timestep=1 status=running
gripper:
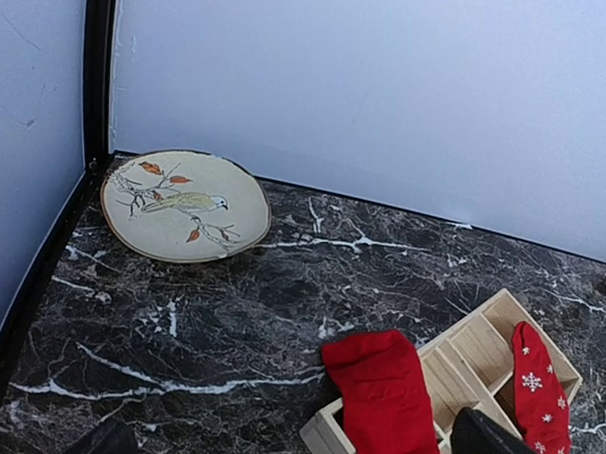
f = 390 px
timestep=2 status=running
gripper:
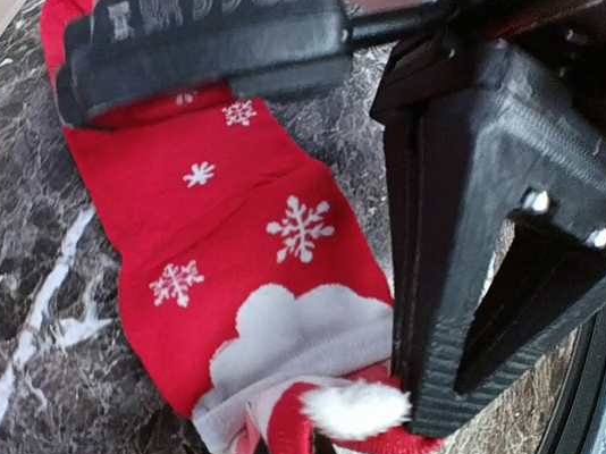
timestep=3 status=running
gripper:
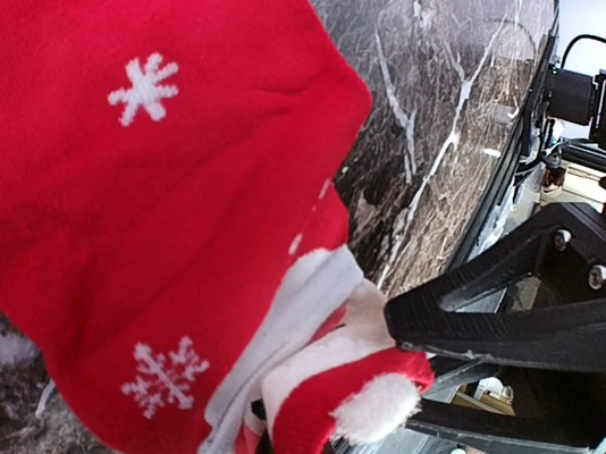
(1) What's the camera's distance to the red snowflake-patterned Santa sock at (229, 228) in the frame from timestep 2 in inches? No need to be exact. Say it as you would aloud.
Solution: five inches
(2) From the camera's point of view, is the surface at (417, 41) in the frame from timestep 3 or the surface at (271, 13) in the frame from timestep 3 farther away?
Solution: the surface at (417, 41) in the frame from timestep 3
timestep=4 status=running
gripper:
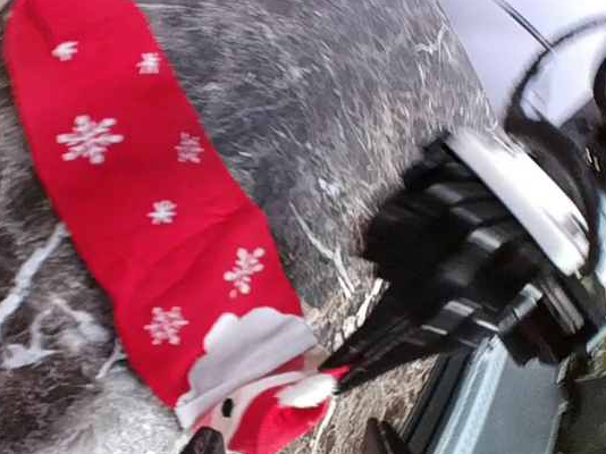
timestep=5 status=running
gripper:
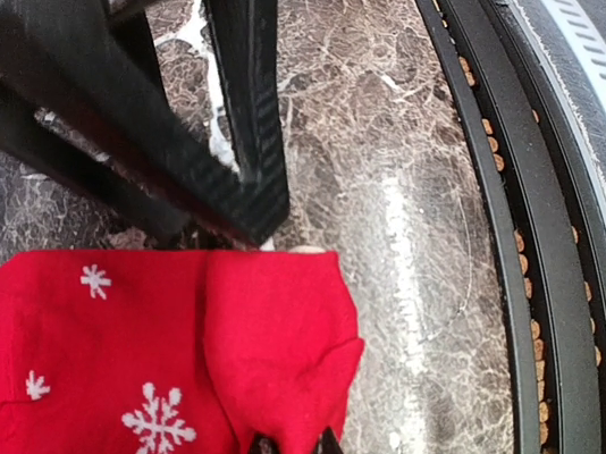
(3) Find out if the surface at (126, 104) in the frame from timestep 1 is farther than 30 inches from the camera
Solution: no
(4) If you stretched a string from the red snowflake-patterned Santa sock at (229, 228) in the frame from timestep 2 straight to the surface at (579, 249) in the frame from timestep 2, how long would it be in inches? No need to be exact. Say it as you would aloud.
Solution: four inches
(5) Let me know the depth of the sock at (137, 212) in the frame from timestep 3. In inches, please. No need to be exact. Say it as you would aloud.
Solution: two inches
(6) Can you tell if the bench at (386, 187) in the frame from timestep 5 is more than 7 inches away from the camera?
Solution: no
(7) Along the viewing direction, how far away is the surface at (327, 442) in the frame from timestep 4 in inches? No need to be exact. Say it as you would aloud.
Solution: eight inches
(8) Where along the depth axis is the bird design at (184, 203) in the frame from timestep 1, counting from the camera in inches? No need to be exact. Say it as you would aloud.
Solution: eighteen inches
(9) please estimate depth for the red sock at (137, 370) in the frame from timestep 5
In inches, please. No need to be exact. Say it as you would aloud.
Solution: four inches
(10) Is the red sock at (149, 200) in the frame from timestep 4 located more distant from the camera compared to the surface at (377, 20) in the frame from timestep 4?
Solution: no
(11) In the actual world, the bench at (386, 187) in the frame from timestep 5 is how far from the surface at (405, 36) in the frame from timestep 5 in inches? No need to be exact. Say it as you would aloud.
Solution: three inches
